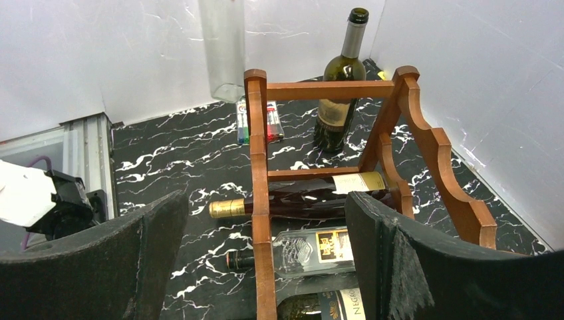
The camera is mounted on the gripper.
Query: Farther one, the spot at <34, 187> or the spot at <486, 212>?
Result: spot at <34, 187>
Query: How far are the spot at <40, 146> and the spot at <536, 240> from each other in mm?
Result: 1023
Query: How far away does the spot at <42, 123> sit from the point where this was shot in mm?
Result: 637
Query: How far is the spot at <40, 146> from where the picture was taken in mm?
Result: 624
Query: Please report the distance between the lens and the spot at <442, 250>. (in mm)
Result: 70
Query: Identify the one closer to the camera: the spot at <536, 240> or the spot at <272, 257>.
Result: spot at <272, 257>
